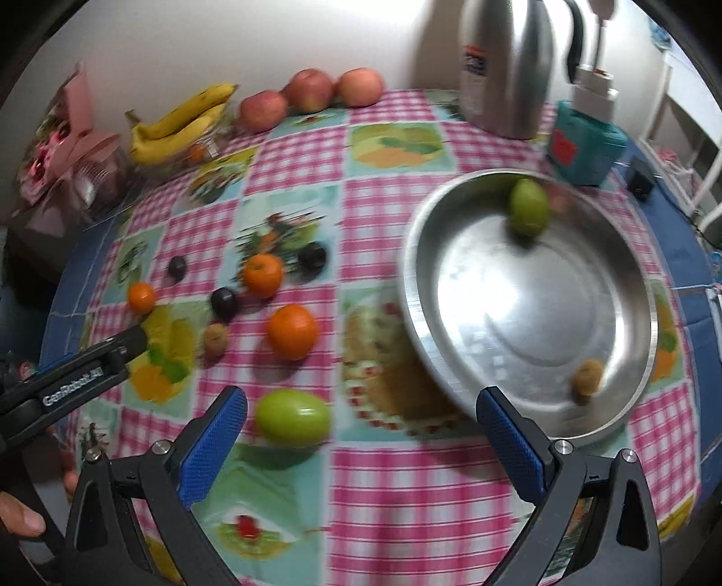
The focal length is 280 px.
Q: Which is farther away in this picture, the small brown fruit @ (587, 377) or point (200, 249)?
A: point (200, 249)
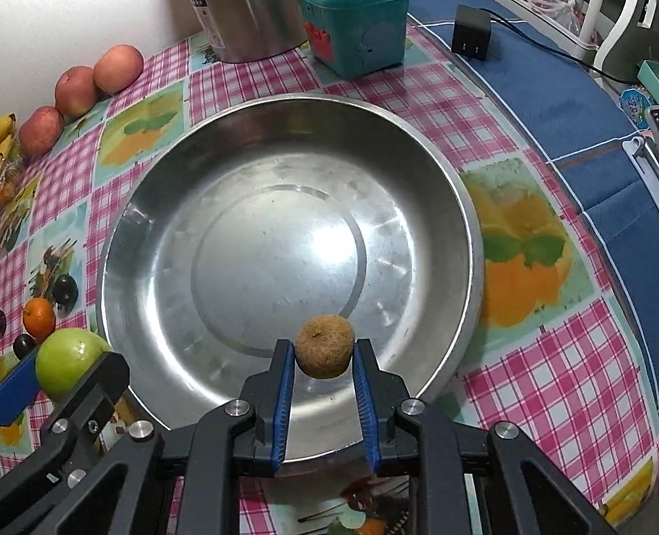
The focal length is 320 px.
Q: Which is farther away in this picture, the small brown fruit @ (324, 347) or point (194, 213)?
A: point (194, 213)
